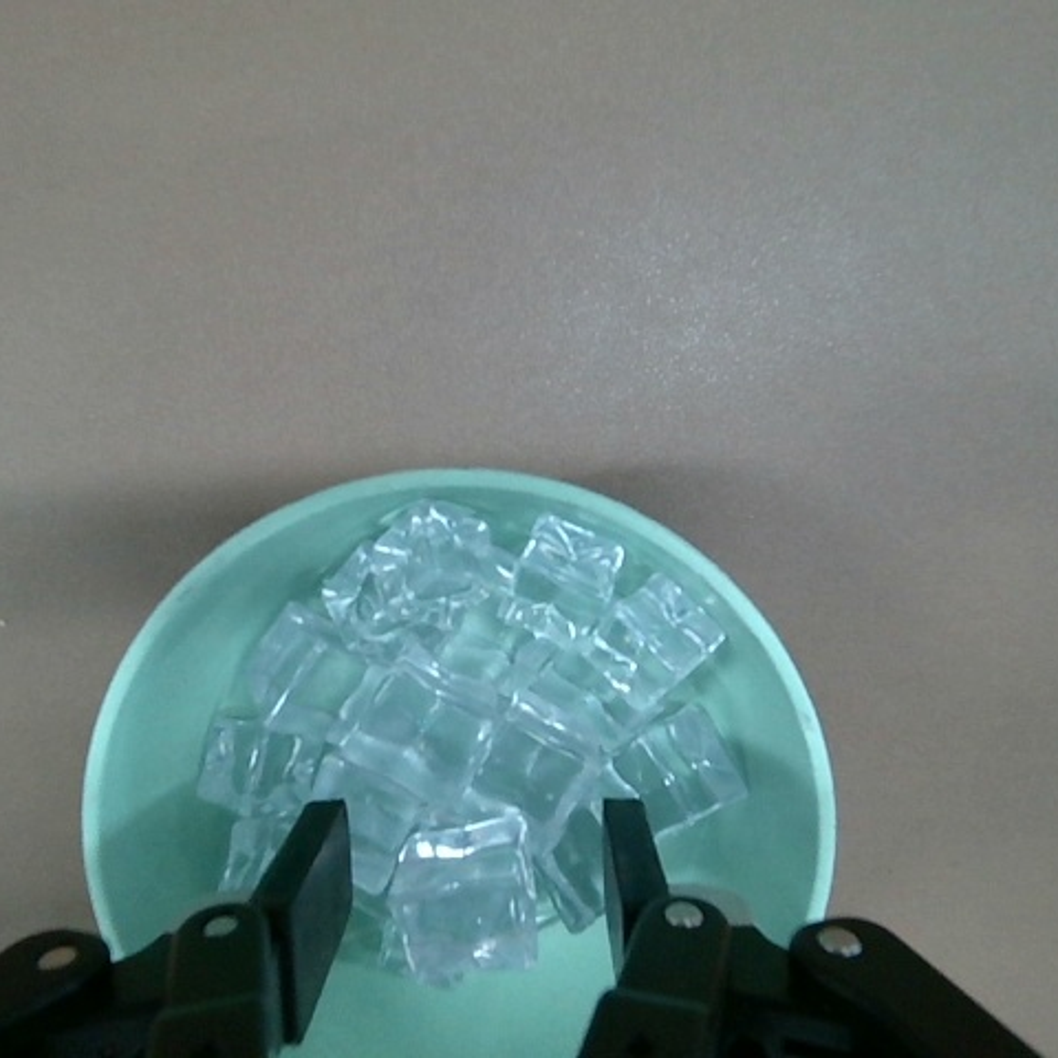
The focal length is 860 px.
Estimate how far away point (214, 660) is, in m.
0.168
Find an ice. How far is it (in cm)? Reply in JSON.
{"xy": [679, 765], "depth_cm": 17.4}
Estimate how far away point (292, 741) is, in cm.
17.8
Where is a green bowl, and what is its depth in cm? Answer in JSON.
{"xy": [155, 843], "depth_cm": 16.6}
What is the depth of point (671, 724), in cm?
17.3
